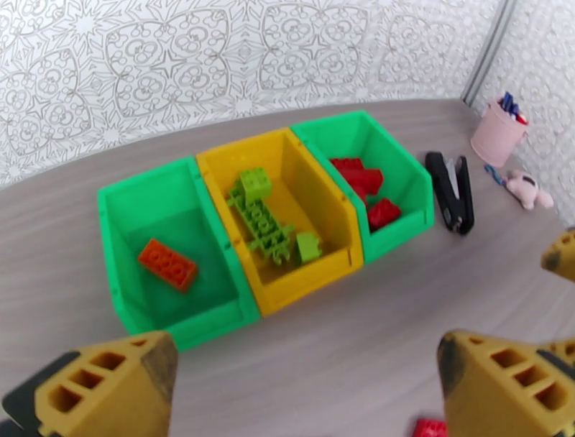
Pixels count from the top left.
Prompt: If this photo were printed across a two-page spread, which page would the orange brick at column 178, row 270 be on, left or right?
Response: left

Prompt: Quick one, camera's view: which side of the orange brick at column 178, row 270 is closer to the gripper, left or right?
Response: right

